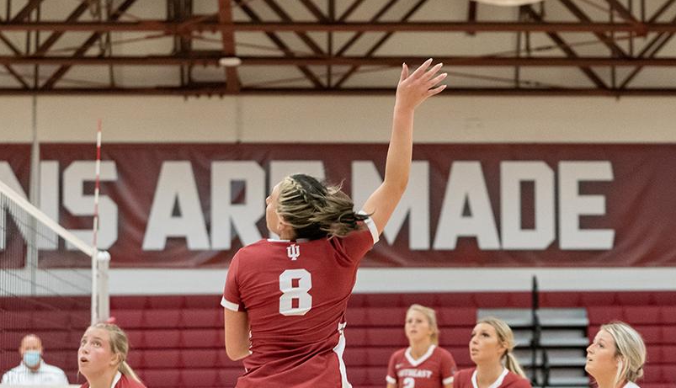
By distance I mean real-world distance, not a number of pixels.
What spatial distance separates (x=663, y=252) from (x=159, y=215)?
25.2 ft

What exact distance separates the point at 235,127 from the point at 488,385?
11982mm

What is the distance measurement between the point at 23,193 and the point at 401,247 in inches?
225

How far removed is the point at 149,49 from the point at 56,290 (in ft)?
13.0

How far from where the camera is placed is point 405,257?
1905 cm

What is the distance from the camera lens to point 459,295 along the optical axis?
19011 millimetres

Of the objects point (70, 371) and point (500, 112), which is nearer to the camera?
point (70, 371)

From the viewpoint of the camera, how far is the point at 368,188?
19026 millimetres

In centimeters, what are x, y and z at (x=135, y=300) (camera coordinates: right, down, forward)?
(-304, 160, 1886)

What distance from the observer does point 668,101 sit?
19.6 m

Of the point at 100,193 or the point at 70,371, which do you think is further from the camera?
the point at 100,193

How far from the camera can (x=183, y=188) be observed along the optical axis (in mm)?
19067

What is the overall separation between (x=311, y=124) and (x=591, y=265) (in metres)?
4.83

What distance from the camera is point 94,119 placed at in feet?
63.3

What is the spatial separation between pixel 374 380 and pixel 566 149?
4.69 meters

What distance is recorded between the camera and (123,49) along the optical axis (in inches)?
760

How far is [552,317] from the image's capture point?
18.9 meters

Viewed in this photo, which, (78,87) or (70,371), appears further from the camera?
(78,87)

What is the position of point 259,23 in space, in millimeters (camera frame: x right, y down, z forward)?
(-1061, -2307, 17009)

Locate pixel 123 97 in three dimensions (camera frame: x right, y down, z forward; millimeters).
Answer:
(-3323, -1500, 19478)

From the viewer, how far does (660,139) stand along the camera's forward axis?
63.6ft
